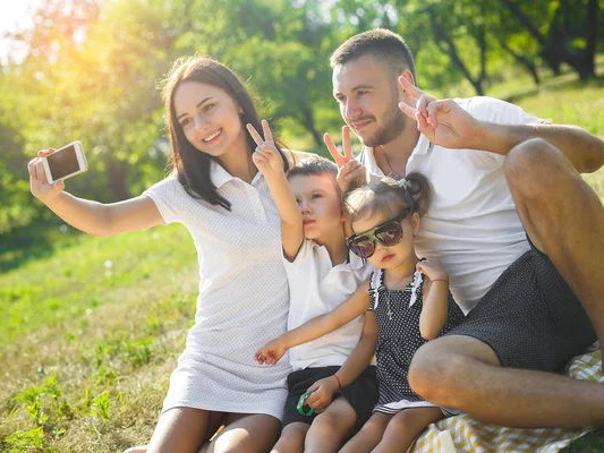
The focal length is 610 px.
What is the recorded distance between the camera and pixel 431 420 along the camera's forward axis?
10.2 feet

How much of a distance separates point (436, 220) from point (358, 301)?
67 cm

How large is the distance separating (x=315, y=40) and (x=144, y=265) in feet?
78.2

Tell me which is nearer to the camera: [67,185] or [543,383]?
[543,383]

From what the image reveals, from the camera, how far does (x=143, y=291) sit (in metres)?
8.42

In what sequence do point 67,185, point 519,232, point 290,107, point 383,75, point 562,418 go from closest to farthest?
point 562,418 → point 519,232 → point 383,75 → point 290,107 → point 67,185

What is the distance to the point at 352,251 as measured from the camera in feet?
11.9

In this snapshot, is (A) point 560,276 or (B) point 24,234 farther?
(B) point 24,234

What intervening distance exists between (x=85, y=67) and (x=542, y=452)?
26642 millimetres

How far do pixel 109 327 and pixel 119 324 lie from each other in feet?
0.46

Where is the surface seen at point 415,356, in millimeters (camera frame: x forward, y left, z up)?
(2895, -539, -617)

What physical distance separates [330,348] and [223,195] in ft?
4.23

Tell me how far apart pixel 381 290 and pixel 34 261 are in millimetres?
15926

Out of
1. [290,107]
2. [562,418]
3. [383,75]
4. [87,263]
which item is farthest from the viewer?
[290,107]

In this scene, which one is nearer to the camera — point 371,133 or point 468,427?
point 468,427

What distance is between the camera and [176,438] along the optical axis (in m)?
3.47

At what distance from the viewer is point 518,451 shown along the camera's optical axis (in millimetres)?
2714

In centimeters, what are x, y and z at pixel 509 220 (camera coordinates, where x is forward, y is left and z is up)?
(351, -120, 4)

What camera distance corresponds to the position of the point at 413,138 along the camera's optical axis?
400 centimetres

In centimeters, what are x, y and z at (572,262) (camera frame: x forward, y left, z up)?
(291, -130, -17)

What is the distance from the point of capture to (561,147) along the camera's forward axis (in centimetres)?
320

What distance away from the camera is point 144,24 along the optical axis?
2525 cm

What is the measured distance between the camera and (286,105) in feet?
84.9
